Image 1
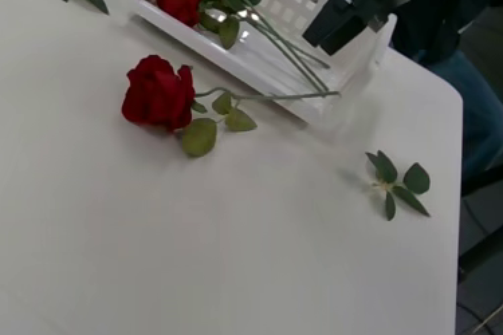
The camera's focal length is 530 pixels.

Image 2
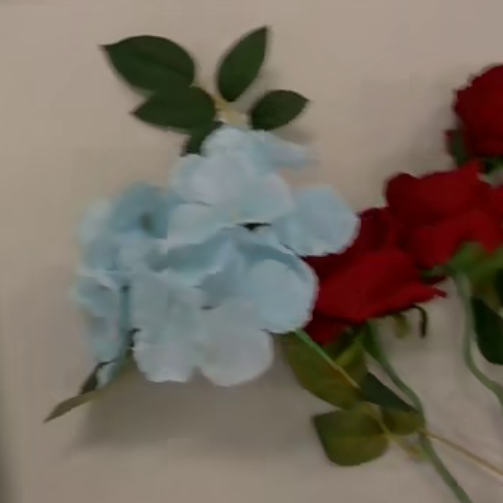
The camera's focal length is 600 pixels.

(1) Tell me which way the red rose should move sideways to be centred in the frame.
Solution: left
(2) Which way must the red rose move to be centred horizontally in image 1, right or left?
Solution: right
